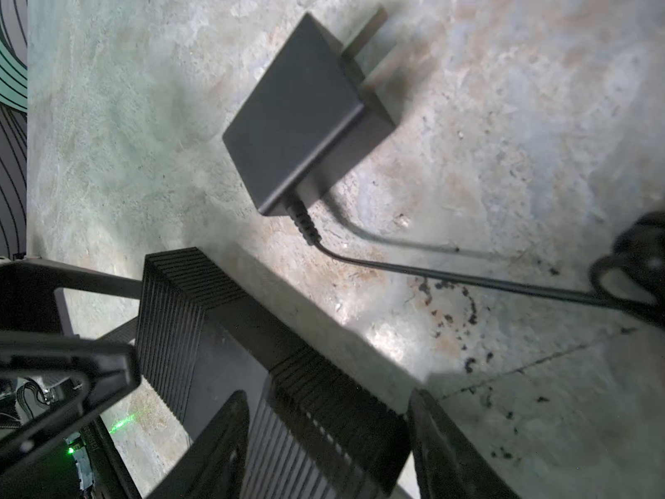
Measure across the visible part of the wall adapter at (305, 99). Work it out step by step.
Actual size ≈ 4.1 cm
Endpoints: (265, 72), (374, 147)
Size in pixels = sqrt((374 - 265)^2 + (147 - 72)^2) = 132 px
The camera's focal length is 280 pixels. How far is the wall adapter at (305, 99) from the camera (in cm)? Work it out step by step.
Distance = focal length * actual size / size in pixels = 280 * 4.1 / 132 = 8.7 cm
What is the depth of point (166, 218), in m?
0.178
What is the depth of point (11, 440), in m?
0.083
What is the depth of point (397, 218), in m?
0.097
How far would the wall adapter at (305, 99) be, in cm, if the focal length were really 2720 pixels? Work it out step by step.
Distance = focal length * actual size / size in pixels = 2720 * 4.1 / 132 = 84.5 cm
